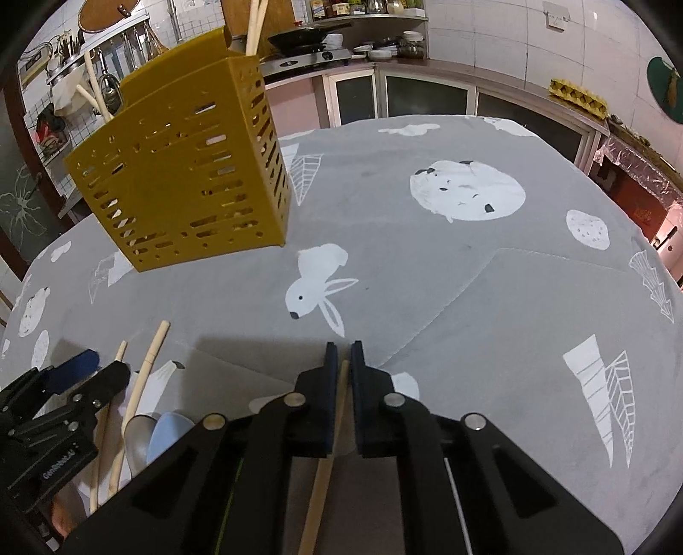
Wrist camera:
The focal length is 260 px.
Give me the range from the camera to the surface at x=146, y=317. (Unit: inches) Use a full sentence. Seen from the camera, the surface at x=146, y=317 lies at a depth of 6.1 in.
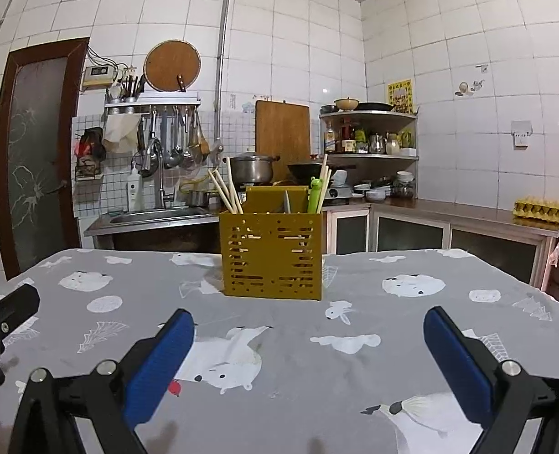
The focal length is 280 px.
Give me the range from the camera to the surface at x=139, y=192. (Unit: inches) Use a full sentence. Seen from the camera, the surface at x=139, y=192 lies at a depth of 59.1 in.
